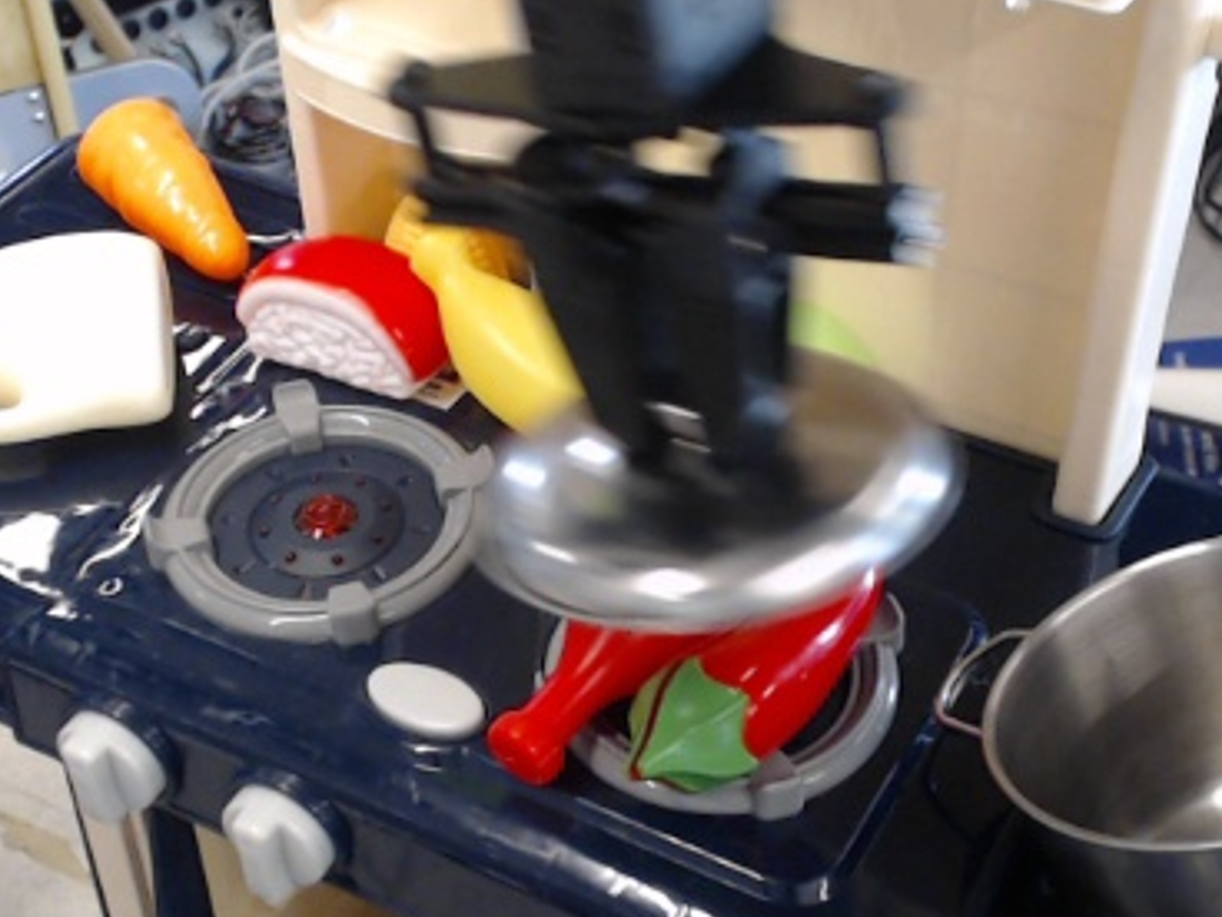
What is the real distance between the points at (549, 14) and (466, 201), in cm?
5.0
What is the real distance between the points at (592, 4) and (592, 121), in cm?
2.0
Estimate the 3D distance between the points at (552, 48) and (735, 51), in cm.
3.3
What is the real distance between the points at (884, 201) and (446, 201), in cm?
8.9
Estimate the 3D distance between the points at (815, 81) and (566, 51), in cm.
4.2
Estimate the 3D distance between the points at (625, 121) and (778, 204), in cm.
3.0
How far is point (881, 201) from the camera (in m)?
0.34
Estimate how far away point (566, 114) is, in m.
0.35
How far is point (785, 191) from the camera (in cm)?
35.0
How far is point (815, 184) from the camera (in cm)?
35.0
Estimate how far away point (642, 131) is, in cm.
34.2
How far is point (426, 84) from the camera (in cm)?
36.9
